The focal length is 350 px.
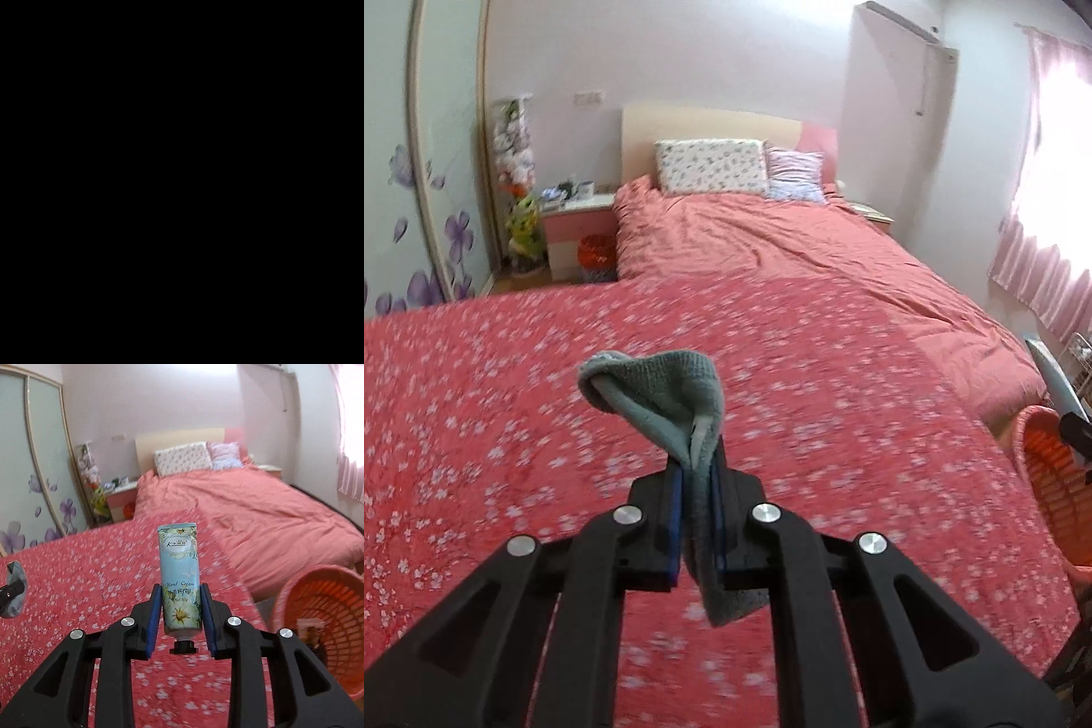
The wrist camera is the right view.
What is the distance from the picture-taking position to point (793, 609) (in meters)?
0.048

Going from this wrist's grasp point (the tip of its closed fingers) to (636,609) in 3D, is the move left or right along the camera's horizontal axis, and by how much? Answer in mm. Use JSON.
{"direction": "left", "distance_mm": 37}

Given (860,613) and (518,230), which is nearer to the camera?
(860,613)

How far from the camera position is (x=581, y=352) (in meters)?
0.311

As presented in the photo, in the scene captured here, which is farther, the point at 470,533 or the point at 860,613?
the point at 470,533

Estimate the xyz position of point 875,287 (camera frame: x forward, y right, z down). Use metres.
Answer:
(1.145, 0.534, -0.275)

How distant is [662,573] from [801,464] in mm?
200

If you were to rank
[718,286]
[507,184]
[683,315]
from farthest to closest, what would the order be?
[507,184] > [718,286] > [683,315]

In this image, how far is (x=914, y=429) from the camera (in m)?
0.287

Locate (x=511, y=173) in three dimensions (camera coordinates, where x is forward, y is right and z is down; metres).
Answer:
(1.444, -1.192, -1.089)

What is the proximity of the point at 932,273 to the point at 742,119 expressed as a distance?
4.727 ft

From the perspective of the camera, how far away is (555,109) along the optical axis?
1430mm

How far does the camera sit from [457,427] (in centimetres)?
21.9

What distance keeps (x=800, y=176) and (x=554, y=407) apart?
86.95 inches

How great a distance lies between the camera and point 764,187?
6.196ft

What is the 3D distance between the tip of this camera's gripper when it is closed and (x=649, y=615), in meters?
0.111

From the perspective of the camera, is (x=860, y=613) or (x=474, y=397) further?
(x=474, y=397)

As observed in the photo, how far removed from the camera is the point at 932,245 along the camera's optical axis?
2.566 metres

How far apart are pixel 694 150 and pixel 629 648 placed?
2099mm

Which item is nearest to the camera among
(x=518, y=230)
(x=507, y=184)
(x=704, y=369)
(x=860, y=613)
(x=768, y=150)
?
(x=860, y=613)

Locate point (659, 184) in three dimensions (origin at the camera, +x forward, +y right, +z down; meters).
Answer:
(1.745, -0.373, -1.027)

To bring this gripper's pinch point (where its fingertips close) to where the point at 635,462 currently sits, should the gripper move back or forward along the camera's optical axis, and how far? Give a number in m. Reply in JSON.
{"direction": "forward", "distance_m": 0.101}

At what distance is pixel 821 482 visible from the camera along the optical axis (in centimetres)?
23.7

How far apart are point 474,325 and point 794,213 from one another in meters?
1.714

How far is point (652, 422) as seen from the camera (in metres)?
0.109

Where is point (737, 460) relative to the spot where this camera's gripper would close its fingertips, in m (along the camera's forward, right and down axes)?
(0.113, 0.018, 0.034)

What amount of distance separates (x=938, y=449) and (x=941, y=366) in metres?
0.673
